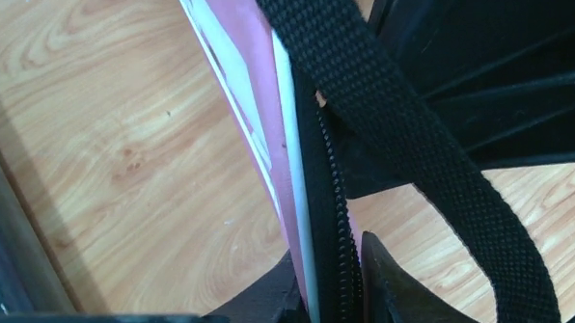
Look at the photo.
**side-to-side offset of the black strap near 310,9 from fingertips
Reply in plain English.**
Close to 0.4 centimetres left.

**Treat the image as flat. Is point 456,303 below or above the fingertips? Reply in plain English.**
Point 456,303 appears below the fingertips in the image.

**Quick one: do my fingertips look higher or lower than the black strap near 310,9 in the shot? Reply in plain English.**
The fingertips are lower in the shot.

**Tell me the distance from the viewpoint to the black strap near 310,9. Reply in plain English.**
It's 6.5 centimetres away.

